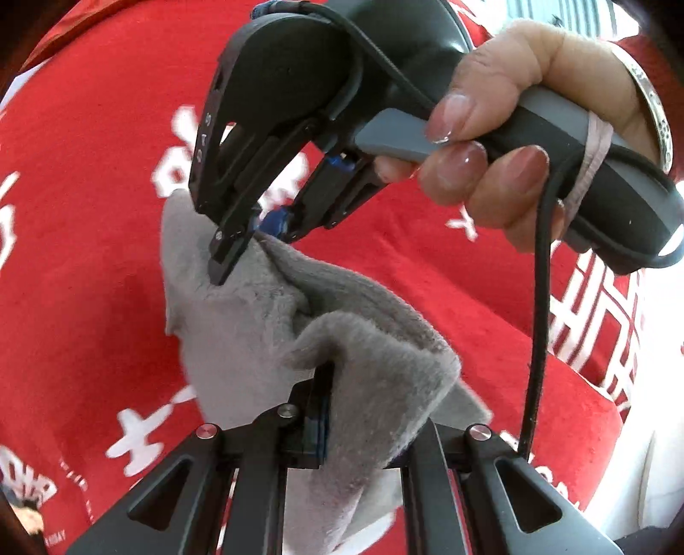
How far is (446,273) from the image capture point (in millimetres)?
449

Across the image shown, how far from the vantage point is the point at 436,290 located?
43.2cm

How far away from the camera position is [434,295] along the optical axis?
42.4 cm

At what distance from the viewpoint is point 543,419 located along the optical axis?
23.3 cm

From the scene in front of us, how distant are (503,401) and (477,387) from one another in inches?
1.67

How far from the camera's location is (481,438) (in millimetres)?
60

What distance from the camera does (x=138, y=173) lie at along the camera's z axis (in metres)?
0.268

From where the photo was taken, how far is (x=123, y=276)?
0.285 m

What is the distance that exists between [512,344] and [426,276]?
0.647ft

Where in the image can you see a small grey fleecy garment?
(240, 325)

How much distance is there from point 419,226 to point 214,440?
20.99 inches

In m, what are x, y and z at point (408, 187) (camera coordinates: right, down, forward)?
(0.137, -0.209, 0.508)

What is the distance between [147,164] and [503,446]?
1.501ft

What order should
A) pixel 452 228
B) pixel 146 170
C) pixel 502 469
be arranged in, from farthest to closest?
pixel 452 228, pixel 146 170, pixel 502 469

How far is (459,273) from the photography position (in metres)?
0.440

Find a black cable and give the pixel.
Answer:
(539, 320)

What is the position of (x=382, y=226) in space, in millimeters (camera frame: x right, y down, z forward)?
(81, -120, 512)

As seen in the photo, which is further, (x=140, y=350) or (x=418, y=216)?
(x=418, y=216)

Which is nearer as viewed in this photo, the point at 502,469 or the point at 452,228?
the point at 502,469
